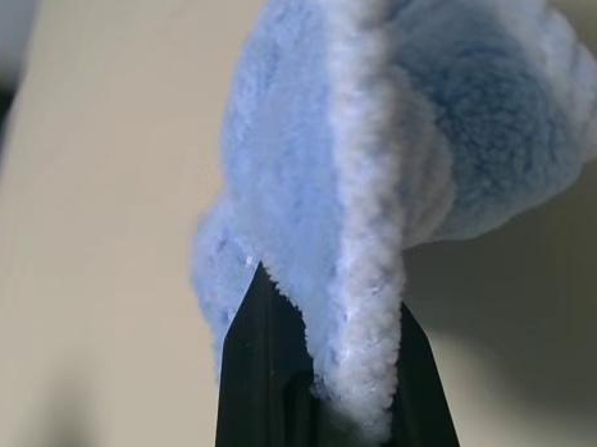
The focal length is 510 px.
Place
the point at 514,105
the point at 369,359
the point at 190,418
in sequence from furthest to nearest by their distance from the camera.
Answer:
the point at 190,418
the point at 514,105
the point at 369,359

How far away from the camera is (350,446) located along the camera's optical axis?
77 millimetres

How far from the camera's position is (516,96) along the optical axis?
109 mm

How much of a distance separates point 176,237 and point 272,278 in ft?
0.691

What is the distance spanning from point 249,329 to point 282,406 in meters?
0.017

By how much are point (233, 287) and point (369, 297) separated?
5.4cm

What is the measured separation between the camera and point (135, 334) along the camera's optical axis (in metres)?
0.310

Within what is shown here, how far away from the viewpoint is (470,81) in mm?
110

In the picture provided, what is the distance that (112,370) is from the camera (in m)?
0.320

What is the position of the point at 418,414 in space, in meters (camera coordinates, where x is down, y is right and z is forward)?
(0.029, 0.018, 0.079)

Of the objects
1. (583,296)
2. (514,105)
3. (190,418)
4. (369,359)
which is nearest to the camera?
(369,359)

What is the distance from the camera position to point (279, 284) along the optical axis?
97mm

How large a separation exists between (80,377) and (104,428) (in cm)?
5.4

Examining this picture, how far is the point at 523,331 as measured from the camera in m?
0.162

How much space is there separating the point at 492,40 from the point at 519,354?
0.323ft

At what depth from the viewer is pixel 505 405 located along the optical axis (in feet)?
0.525

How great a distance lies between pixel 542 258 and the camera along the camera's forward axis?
0.163m

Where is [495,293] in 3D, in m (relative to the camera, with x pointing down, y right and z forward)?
(0.023, 0.065, 0.171)

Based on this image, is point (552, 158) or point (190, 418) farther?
point (190, 418)

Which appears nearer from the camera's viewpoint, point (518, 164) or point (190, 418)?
point (518, 164)

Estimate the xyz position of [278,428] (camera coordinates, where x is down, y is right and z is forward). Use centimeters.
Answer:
(3.1, -0.3, 7.6)

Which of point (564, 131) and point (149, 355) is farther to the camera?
point (149, 355)

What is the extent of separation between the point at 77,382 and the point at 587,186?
0.337m
